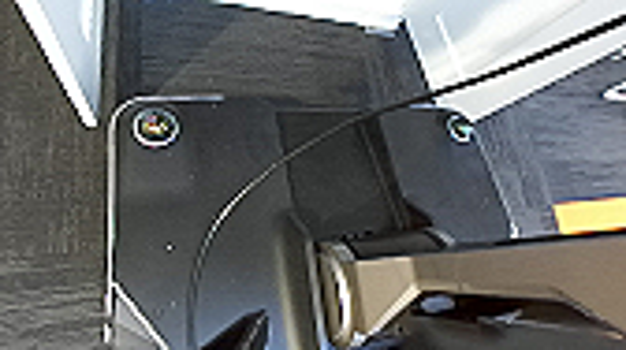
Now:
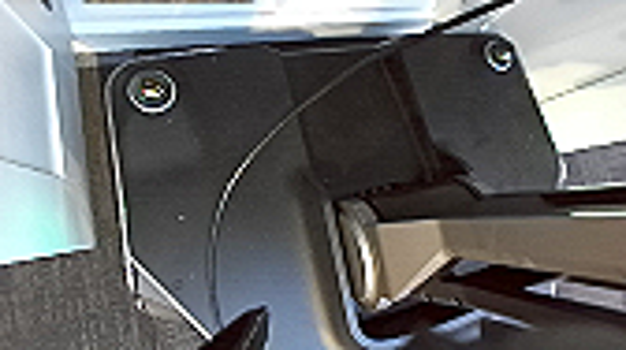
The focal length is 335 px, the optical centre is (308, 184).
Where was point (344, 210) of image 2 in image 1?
[324, 249]
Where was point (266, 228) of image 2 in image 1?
[249, 264]
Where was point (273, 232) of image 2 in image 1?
[255, 268]
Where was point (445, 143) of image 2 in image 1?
[414, 198]
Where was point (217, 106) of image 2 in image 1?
[214, 147]
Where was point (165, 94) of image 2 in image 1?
[169, 131]
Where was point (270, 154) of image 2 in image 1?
[257, 194]
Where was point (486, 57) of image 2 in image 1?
[449, 129]
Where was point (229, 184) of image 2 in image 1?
[218, 218]
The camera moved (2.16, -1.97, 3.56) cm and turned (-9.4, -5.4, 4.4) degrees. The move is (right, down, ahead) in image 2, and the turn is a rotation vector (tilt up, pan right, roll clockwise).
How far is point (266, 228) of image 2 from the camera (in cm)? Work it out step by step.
In image 1: (249, 264)
Lens distortion: small
With the camera's turn undone = (249, 264) rotated by (9.4, 5.4, -4.4) degrees = (286, 210)
Shift in x = 286 - 266 = 20 px
Pixels from centre = 286 - 308 = -22 px
Depth = (focal length × move right - pixels from centre × move ahead) / shift = (335 × 2.16 - (-22) × 3.56) / 20 = (723.6 - (-78.32)) / 20 = 801.92 / 20 = 40.1 cm
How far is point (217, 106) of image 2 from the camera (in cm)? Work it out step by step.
In image 1: (214, 147)
Lens distortion: small
With the camera's turn undone = (214, 147) rotated by (9.4, 5.4, -4.4) degrees = (240, 98)
Shift in x = 240 - 217 = 23 px
Pixels from centre = 240 - 308 = -68 px
Depth = (focal length × move right - pixels from centre × move ahead) / shift = (335 × 2.16 - (-68) × 3.56) / 23 = (723.6 - (-242.08)) / 23 = 965.68 / 23 = 42.0 cm
